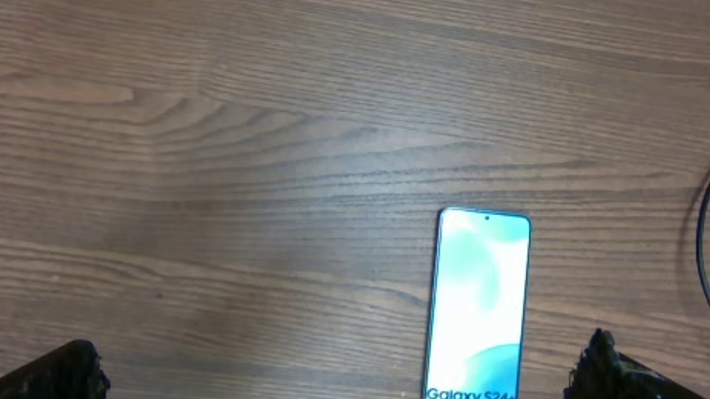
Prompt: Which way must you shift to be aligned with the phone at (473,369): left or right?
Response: Right.

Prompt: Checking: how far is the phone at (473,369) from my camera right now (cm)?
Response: 38.6 centimetres.

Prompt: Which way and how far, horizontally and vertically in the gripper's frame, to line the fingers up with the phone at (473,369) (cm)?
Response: 9.9 centimetres right and 22.0 centimetres down.

